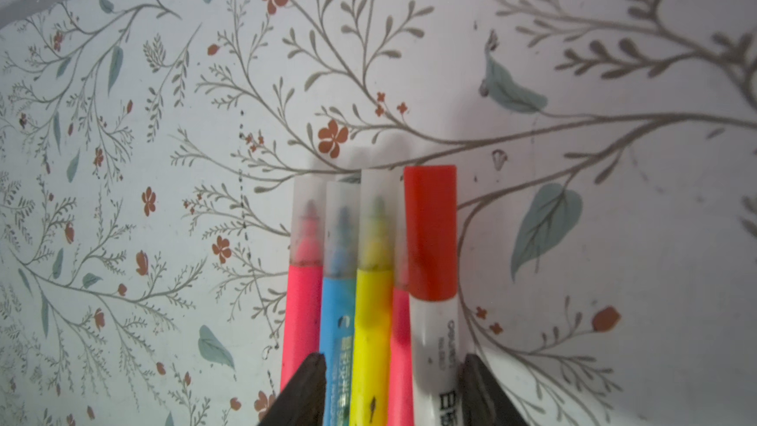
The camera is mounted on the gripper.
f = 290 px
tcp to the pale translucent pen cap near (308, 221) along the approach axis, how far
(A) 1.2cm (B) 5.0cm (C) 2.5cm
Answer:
(B)
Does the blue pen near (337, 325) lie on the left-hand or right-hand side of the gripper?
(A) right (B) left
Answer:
(B)
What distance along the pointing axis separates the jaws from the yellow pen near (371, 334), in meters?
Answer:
0.013m
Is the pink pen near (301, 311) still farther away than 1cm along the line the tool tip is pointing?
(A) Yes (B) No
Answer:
(A)
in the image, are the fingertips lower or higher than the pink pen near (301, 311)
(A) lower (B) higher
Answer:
(A)
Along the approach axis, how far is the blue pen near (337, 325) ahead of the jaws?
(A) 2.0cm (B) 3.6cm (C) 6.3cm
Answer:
(A)
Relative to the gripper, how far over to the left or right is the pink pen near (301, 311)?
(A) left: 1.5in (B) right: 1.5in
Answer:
(A)
